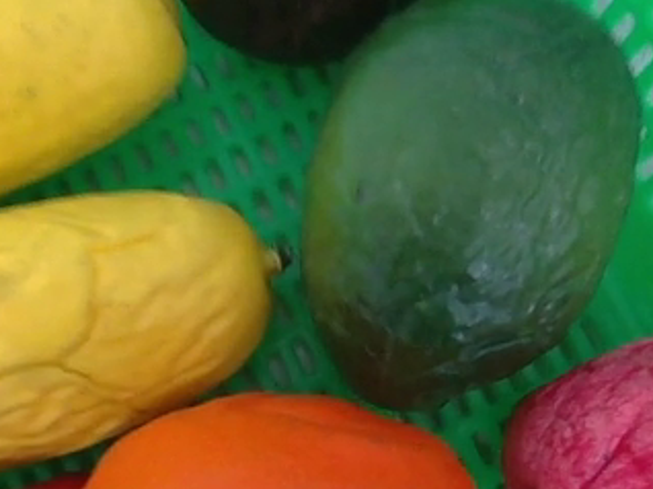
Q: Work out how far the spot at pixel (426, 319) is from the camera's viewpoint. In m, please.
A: 0.133m
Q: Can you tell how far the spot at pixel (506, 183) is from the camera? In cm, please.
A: 13.3cm
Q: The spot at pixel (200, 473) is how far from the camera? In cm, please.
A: 11.1cm
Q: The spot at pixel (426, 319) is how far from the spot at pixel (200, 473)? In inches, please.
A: 1.8in
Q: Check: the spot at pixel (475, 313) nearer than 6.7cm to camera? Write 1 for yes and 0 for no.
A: 0
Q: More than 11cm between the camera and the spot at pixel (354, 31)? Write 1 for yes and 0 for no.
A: 1
